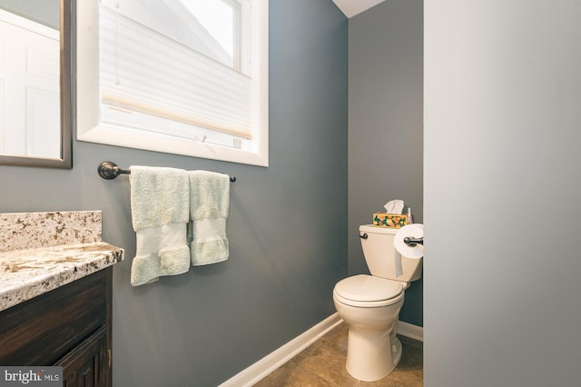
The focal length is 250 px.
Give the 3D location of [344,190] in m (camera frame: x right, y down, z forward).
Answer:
(0.48, -0.03, 2.23)

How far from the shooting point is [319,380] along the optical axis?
4.76 feet

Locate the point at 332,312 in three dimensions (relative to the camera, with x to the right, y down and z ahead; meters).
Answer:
(0.34, 0.97, 2.07)

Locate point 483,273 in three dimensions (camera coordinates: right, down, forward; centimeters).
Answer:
(67, 28, 88)

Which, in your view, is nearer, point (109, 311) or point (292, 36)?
point (109, 311)

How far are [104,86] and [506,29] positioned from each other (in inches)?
56.9

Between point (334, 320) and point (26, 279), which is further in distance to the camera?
point (334, 320)

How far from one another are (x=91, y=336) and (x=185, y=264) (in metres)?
0.45

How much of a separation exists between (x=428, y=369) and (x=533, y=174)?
0.79 metres

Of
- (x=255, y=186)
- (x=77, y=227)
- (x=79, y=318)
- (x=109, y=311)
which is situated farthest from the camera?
(x=255, y=186)

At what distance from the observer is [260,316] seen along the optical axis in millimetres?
1501

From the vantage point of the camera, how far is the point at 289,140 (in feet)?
5.59

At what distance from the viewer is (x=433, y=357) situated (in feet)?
3.17

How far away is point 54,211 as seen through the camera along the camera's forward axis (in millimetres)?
807

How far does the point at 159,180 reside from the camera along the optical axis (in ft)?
3.22

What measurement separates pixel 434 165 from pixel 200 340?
1.29 metres

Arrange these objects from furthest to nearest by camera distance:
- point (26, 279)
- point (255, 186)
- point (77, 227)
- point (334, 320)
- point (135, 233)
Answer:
point (334, 320), point (255, 186), point (135, 233), point (77, 227), point (26, 279)

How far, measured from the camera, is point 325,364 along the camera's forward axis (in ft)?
5.22

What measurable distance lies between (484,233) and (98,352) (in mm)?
1197

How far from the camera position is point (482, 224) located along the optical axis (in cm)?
89

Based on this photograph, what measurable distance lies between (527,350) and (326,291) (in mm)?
1329

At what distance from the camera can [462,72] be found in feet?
3.04

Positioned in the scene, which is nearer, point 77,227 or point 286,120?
point 77,227
